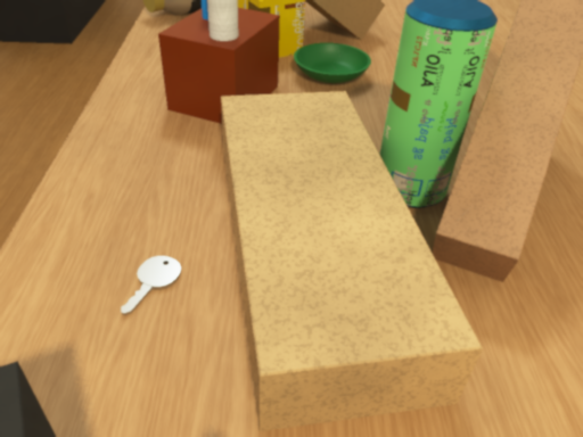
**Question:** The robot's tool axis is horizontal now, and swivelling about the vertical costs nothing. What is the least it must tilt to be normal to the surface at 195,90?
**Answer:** 0°.

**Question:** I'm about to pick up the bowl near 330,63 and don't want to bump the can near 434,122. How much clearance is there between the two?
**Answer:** 0.132m.

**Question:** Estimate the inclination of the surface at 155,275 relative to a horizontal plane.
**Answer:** 0°.

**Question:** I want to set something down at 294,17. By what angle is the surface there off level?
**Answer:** 90°.

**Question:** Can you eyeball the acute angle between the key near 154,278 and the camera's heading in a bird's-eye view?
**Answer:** 21°.

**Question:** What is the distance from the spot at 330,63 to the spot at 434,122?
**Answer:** 0.253m.

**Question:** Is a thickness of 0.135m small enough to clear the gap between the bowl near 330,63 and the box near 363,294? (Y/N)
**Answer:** N.

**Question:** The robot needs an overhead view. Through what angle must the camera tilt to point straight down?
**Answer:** 50°.

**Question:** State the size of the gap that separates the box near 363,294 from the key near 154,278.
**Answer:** 0.035m.

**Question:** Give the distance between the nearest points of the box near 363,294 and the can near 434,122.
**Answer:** 0.010m.

